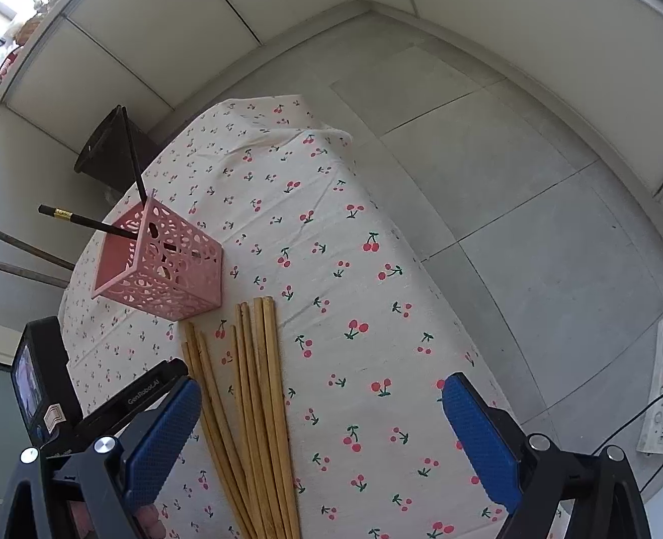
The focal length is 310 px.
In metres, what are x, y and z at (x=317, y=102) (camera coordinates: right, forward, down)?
(-0.034, 0.756, -0.453)

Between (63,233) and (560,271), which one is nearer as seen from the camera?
(560,271)

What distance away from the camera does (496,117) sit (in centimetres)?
53.2

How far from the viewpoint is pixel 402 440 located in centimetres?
17.4

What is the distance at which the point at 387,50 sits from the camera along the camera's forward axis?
0.75 meters

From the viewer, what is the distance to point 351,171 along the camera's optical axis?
292 mm

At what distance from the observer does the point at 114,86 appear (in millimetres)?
754

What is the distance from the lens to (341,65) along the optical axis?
796 millimetres

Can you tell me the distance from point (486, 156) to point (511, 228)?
0.524 feet

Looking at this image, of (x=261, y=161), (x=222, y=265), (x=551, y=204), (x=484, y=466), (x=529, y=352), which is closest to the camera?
(x=484, y=466)

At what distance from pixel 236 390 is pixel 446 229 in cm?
41.3

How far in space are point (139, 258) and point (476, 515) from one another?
28.7cm

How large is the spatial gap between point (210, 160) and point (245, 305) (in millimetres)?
216

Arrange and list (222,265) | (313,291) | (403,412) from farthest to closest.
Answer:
1. (222,265)
2. (313,291)
3. (403,412)

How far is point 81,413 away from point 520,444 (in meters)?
0.23

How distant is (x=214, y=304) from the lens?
0.27 metres

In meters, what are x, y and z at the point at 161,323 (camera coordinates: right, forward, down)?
(-0.187, 0.302, 0.057)

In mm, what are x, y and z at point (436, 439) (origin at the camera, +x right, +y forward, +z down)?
(67, 166, 105)

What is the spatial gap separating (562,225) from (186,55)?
1.18 m

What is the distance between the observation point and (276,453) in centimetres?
19.9

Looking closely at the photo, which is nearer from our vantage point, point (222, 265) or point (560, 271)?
point (222, 265)

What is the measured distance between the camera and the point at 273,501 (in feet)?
0.60

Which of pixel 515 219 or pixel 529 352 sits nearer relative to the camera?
pixel 529 352
